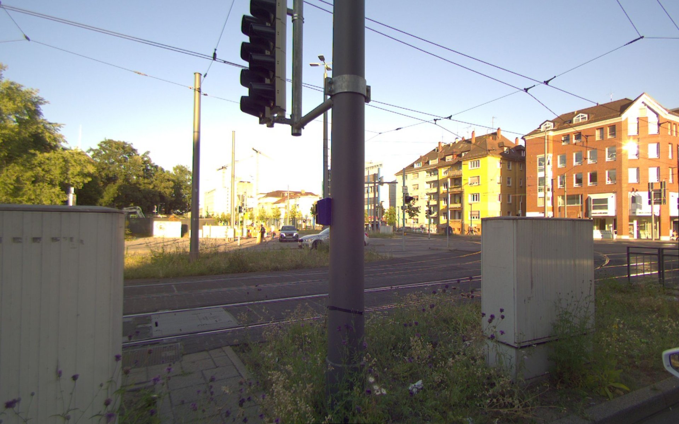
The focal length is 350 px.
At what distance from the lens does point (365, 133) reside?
8.24ft

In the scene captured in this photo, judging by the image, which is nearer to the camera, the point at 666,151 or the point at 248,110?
the point at 248,110

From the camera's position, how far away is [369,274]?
9.77 meters

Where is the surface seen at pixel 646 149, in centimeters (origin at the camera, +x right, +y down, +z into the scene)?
(4553, -933, 5209)

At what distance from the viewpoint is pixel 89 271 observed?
8.89 meters

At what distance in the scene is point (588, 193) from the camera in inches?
2074

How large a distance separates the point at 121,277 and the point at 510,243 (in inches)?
359

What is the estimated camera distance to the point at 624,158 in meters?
49.7

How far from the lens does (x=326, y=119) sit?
104 inches

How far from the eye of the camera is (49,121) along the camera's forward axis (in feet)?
165

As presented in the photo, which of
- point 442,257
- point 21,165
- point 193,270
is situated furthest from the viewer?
point 21,165

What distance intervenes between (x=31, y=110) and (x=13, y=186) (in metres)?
10.2

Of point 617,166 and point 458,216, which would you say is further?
point 458,216

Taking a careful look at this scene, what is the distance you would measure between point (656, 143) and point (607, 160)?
582 centimetres

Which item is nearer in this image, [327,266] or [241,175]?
[327,266]

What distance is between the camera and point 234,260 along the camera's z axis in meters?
10.6

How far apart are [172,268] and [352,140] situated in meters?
8.90

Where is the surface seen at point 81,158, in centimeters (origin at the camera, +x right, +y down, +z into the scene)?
(-3515, -732, 4693)

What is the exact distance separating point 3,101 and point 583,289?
59.7 meters

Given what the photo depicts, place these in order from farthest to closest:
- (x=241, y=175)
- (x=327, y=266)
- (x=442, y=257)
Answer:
(x=241, y=175) → (x=442, y=257) → (x=327, y=266)

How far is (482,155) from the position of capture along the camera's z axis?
67604mm

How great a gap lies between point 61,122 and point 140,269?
5445 cm

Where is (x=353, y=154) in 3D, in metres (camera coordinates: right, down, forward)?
(0.08, -0.42, 2.53)
